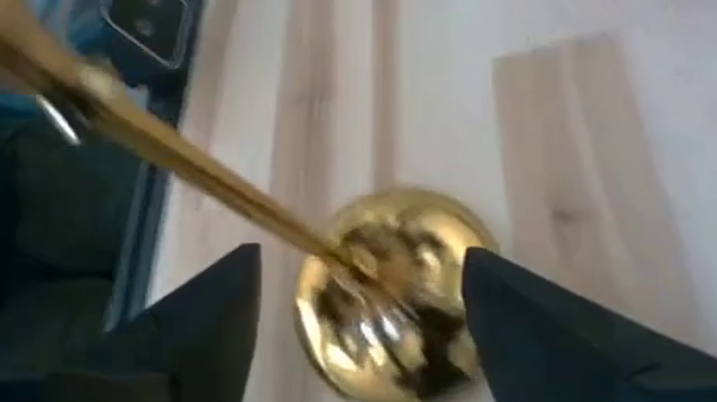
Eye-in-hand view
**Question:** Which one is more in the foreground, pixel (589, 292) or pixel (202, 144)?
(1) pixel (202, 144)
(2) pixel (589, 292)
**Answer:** (2)

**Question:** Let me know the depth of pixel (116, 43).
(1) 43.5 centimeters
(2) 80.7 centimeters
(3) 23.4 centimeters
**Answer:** (3)

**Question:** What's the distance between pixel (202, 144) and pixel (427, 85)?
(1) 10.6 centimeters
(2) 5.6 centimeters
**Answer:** (1)

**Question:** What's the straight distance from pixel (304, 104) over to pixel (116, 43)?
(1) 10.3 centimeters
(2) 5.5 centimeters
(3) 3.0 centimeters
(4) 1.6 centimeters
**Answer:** (1)

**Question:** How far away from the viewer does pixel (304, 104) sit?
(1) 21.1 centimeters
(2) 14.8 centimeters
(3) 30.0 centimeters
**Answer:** (1)

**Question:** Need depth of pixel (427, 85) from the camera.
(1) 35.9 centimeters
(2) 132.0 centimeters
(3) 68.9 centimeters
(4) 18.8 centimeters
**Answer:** (4)

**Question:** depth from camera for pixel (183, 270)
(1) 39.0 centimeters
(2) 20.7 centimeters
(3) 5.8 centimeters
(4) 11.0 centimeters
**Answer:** (2)

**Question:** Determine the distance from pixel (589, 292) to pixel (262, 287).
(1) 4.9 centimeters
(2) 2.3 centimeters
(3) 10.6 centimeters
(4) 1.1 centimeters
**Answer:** (3)

